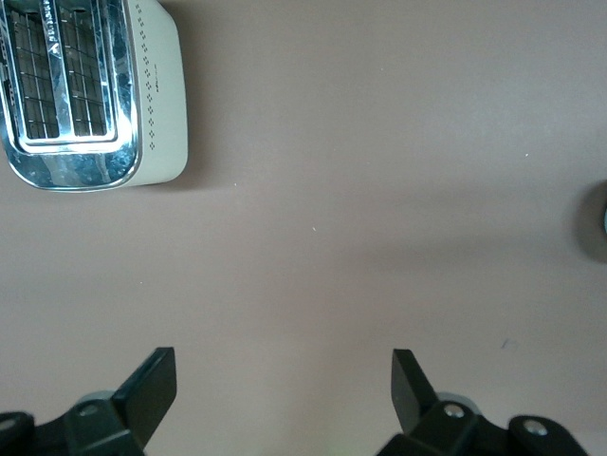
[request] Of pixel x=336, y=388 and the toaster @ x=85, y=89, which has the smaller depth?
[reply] the toaster @ x=85, y=89
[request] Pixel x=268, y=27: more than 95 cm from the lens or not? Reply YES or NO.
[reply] NO
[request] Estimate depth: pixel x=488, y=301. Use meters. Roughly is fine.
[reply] 0.60 m
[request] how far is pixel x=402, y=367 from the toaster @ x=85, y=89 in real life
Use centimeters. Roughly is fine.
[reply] 44 cm
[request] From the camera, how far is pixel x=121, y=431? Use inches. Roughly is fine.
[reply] 4 in
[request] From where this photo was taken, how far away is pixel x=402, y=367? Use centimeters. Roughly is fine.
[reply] 13 cm
